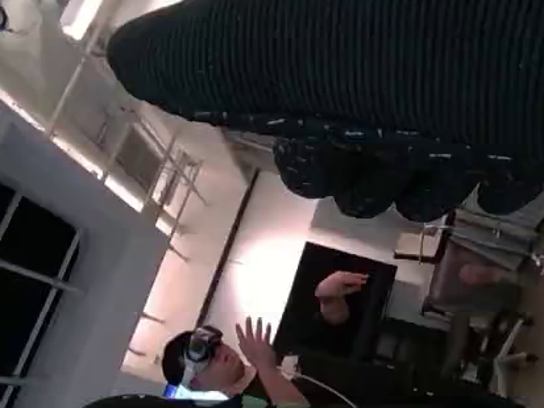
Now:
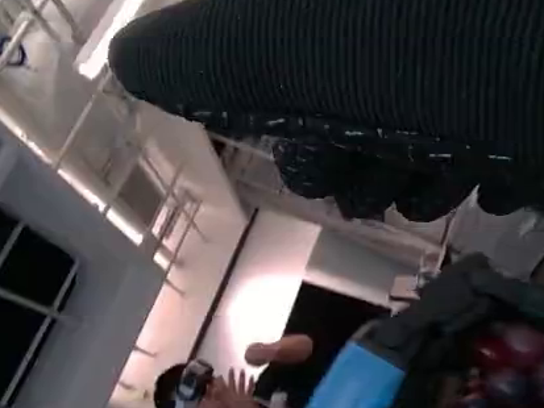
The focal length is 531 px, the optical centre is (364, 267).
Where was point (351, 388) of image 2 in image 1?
moved
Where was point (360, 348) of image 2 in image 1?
moved
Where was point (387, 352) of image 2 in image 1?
moved
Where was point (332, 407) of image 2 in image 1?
moved
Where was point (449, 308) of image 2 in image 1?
moved
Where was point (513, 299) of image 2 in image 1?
moved
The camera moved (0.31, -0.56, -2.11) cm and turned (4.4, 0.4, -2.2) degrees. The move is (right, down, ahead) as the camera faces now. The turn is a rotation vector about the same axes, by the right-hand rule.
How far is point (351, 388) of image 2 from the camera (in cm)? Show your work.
In image 1: it moved, so can't triangulate
Estimated depth ≈ 18.5 cm
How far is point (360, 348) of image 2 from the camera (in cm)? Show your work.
In image 1: it moved, so can't triangulate
Estimated depth ≈ 19.1 cm
